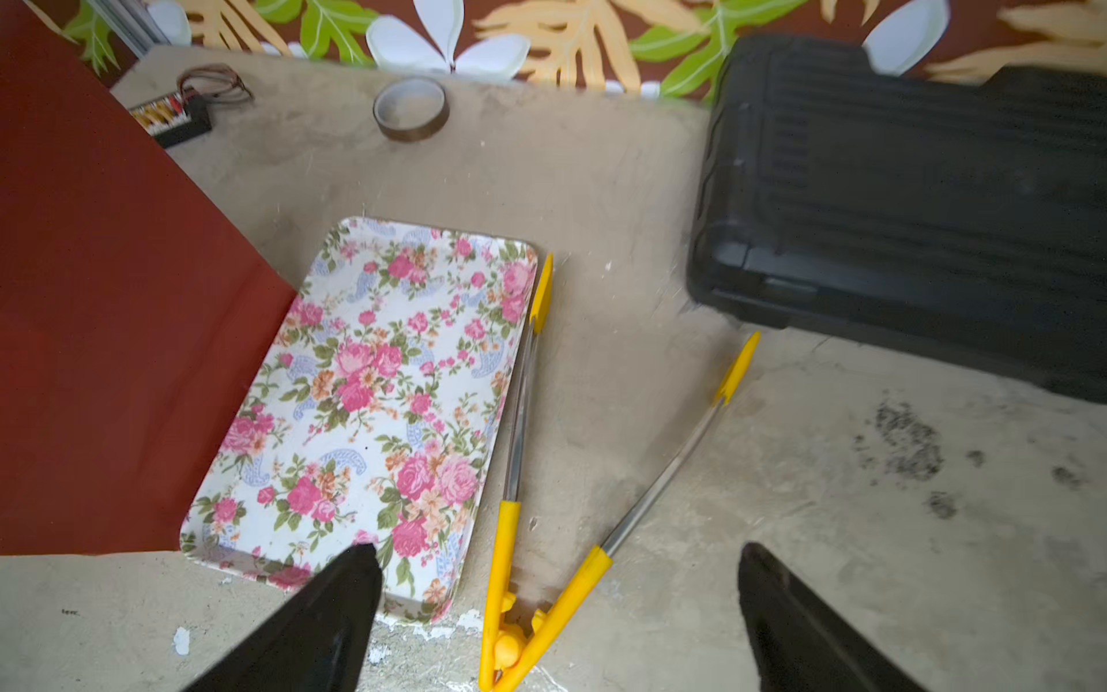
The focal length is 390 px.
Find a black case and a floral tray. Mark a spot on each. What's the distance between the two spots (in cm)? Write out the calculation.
Black case: pixel (901, 207), depth ≈ 29.4 cm
Floral tray: pixel (359, 440), depth ≈ 31.6 cm
Gap in the image plane ≈ 45.4 cm
Depth gap = 31.6 − 29.4 = 2.2 cm
Distance = √(gap in the image plane² + depth gap²) = √(45.4² + 2.2²) = 45.5 cm
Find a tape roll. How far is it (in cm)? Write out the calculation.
Pixel: (409, 106)
Opposite edges: (375, 120), (446, 99)
Size in pixels = √((446 − 375)² + (120 − 99)²) = 74 px
Physical size ≈ 8.7 cm
Depth = focal length × physical size / size in pixels = 390 × 8.7 / 74 = 45.9 cm
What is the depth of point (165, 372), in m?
0.253
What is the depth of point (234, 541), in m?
0.293
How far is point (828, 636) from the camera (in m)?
0.067
